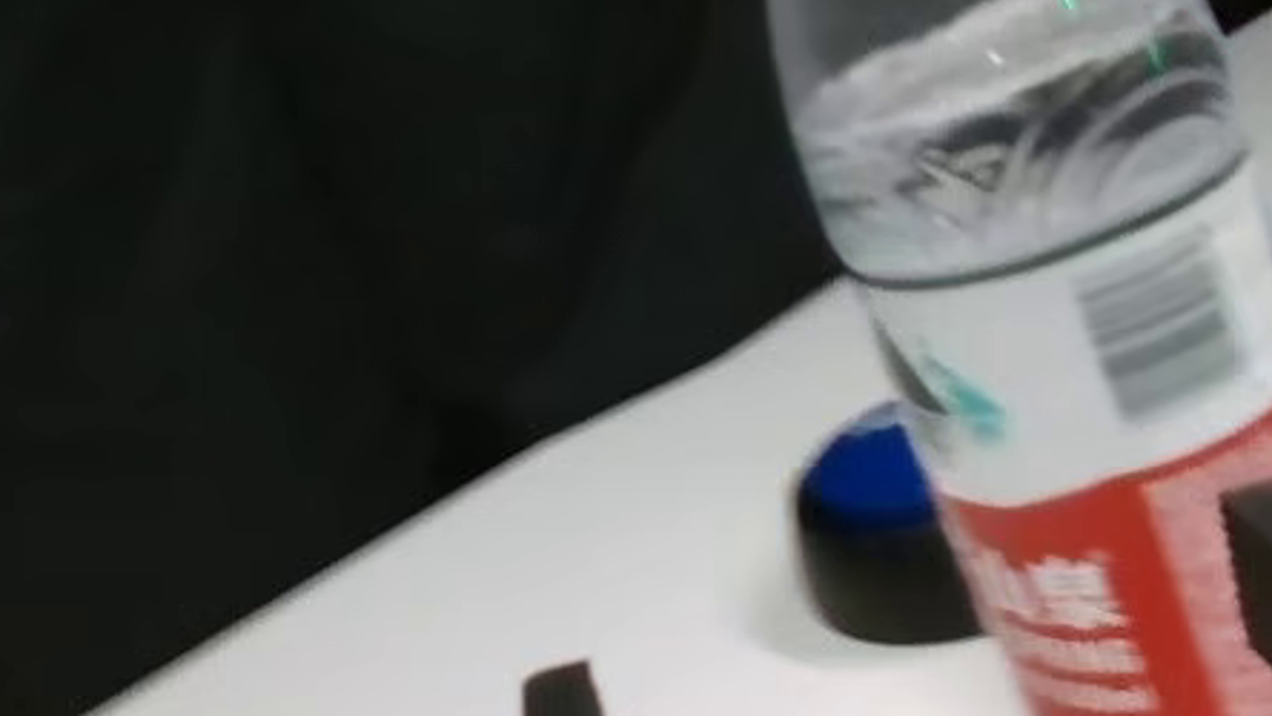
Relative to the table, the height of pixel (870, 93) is 6.2 inches.
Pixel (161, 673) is 0.0 inches above the table.
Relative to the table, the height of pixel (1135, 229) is 4.9 inches.
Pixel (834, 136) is 6.0 inches above the table.
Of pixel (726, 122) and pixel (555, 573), pixel (555, 573) is lower.
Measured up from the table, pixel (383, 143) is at 5.1 inches.
